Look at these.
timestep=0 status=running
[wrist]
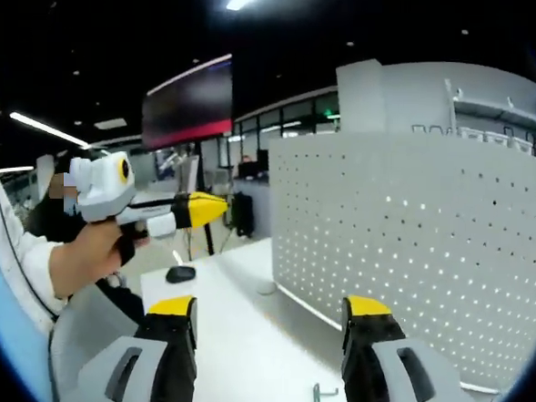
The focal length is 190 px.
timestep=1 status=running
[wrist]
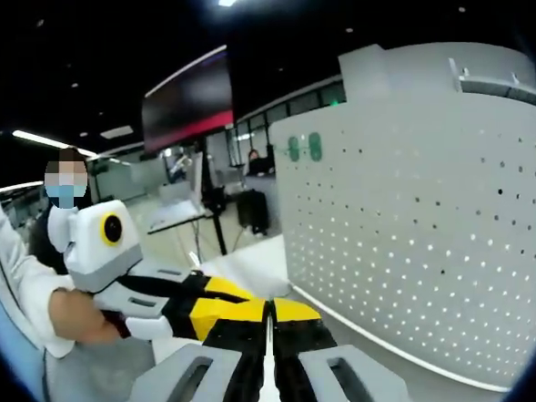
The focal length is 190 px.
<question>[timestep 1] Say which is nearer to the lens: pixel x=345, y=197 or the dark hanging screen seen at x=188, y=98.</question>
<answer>pixel x=345, y=197</answer>
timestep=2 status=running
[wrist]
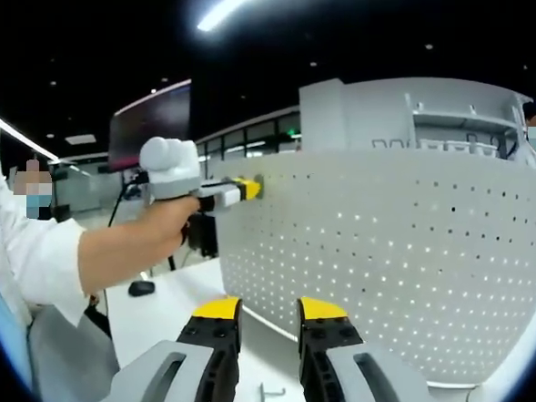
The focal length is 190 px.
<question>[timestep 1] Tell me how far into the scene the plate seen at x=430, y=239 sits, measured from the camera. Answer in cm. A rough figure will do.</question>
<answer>15</answer>
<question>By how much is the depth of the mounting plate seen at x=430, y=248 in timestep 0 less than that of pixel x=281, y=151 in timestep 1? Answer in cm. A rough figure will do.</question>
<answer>17</answer>
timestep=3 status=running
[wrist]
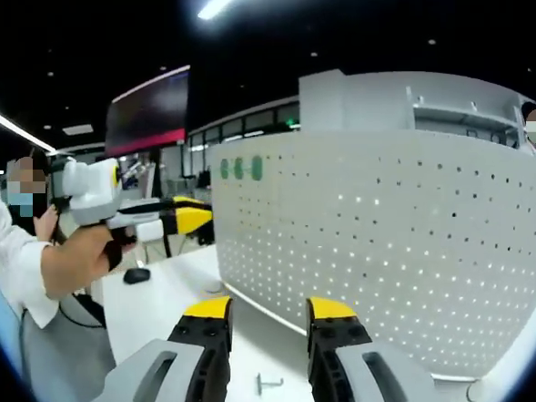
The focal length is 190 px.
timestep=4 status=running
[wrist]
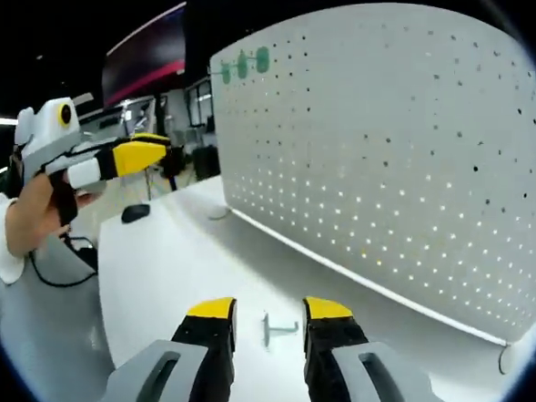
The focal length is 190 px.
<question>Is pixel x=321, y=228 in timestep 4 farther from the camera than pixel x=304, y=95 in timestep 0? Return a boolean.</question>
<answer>false</answer>
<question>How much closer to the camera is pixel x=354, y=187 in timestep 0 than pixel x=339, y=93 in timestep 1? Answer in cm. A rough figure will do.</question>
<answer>293</answer>
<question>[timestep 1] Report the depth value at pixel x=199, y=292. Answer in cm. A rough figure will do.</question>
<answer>13</answer>
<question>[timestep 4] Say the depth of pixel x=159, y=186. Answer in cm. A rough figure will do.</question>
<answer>280</answer>
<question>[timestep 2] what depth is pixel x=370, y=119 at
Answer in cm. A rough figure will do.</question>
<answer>231</answer>
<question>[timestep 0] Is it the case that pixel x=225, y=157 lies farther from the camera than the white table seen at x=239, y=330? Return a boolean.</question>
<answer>true</answer>
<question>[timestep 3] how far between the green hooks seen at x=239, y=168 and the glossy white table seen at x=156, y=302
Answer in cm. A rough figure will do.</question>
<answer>39</answer>
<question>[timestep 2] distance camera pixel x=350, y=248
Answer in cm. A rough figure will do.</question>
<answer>24</answer>
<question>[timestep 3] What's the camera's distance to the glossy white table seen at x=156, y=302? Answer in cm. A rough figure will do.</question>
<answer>38</answer>
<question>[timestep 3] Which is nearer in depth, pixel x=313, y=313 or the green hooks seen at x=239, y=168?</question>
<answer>pixel x=313, y=313</answer>
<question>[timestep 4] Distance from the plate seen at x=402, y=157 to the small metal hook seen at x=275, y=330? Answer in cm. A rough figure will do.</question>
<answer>24</answer>
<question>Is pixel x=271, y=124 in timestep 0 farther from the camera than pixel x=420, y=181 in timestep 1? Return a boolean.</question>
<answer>true</answer>
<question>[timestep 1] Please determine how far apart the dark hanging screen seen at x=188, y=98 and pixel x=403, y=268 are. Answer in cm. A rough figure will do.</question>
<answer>83</answer>
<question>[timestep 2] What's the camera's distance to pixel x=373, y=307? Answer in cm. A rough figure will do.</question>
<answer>22</answer>
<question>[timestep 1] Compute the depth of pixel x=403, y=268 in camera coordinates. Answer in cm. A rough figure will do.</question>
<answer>19</answer>
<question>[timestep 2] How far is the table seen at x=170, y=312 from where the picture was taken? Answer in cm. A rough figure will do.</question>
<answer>40</answer>
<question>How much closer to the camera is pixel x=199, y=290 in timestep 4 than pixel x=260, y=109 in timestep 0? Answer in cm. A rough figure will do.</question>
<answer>448</answer>
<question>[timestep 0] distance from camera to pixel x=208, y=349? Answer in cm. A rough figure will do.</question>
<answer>27</answer>
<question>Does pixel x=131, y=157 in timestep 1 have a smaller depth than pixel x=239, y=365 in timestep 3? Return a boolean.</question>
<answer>false</answer>
